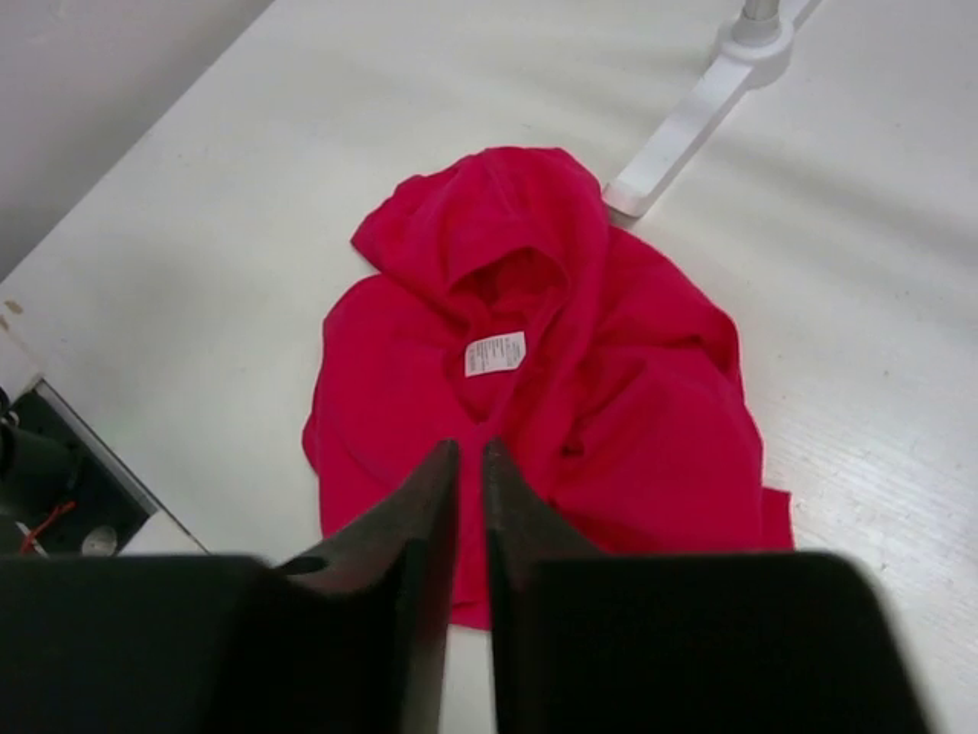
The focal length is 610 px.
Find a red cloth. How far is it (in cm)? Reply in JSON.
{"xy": [622, 421], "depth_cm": 32.7}
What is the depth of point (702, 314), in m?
0.36
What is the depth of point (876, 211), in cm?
40.8
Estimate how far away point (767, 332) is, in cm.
39.4
